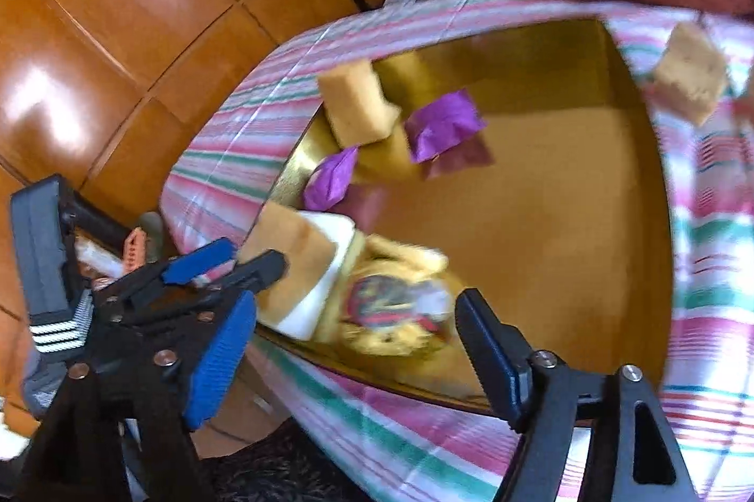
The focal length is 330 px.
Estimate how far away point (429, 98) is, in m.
0.311
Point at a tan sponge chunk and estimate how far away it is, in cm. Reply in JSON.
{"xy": [360, 114], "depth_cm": 29.2}
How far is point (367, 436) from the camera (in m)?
0.163
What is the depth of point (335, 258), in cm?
23.1
